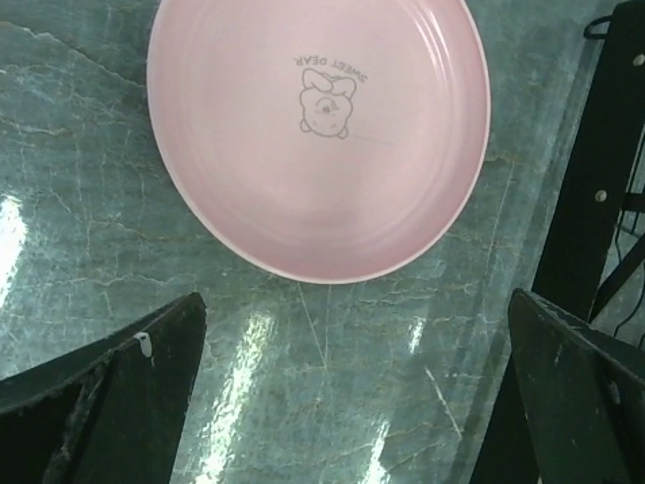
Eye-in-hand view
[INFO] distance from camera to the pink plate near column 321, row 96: 30.0 centimeters
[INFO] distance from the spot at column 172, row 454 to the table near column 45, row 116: 19.1 centimeters
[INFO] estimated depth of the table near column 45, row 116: 25.3 centimeters
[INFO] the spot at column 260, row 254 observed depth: 27.4 centimeters
